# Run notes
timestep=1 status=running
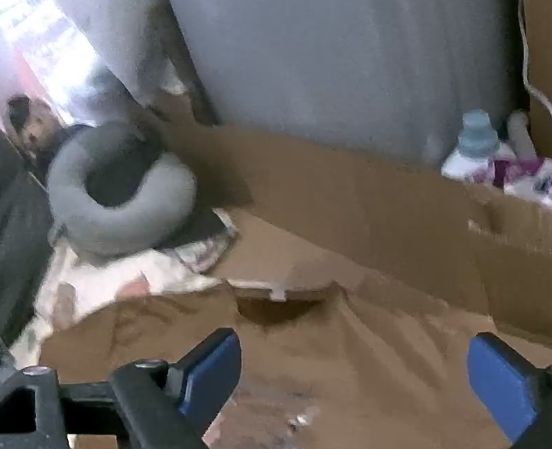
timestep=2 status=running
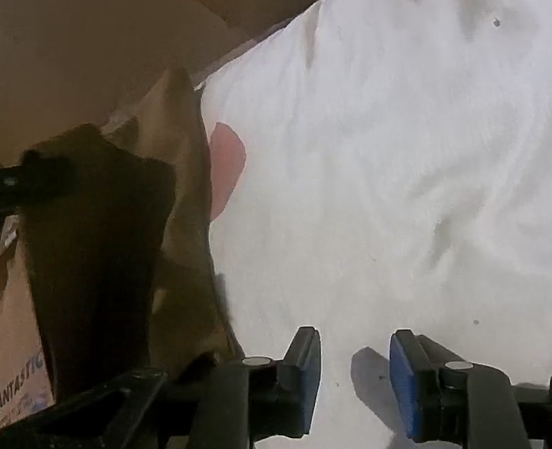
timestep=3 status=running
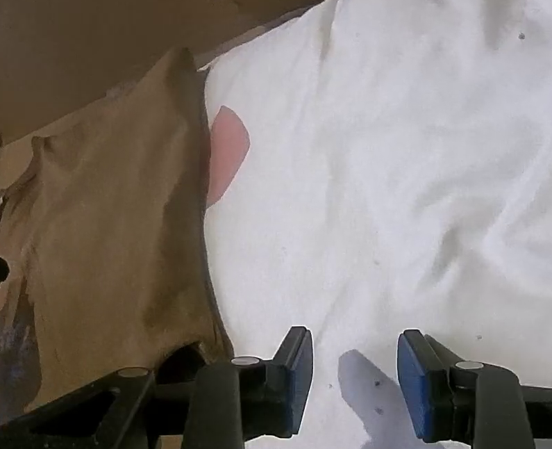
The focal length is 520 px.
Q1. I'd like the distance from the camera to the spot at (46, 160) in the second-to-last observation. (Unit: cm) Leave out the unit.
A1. 21.7

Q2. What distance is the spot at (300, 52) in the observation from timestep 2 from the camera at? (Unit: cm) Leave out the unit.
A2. 27.8

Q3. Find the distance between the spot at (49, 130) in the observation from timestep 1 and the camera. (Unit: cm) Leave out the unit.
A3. 98.2

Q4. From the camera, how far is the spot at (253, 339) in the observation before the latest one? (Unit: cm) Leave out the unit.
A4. 22.7

